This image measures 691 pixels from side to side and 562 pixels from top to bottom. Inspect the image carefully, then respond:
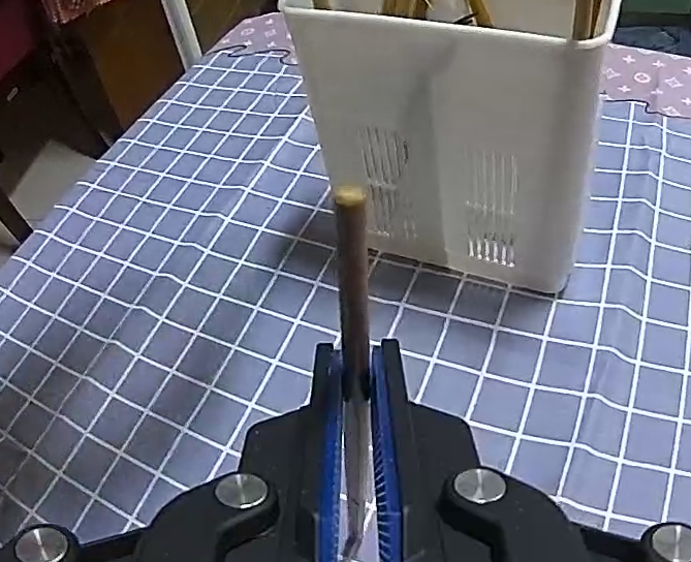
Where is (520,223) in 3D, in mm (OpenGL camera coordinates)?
(84, 27, -297)

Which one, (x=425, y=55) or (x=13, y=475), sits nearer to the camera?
(x=425, y=55)

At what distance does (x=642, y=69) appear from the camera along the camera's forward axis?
449mm

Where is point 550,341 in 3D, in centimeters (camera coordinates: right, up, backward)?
(10.4, -3.2, -31.4)

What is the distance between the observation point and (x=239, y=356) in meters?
0.341

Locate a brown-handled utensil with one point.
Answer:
(351,266)

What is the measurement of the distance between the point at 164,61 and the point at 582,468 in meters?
1.402

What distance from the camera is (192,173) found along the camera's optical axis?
17.80 inches

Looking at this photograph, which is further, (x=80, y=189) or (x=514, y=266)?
(x=80, y=189)

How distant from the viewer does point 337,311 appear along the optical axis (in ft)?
1.151

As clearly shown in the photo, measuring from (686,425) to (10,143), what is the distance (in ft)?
6.930

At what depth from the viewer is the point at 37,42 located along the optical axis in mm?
1370

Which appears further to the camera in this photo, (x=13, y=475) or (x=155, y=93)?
(x=155, y=93)

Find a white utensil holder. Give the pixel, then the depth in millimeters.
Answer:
[460, 111], 259 millimeters

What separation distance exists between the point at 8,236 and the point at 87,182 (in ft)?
4.316

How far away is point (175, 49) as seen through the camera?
54.17 inches

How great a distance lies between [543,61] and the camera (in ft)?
0.722

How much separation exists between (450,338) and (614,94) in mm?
247

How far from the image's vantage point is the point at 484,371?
31.2 centimetres
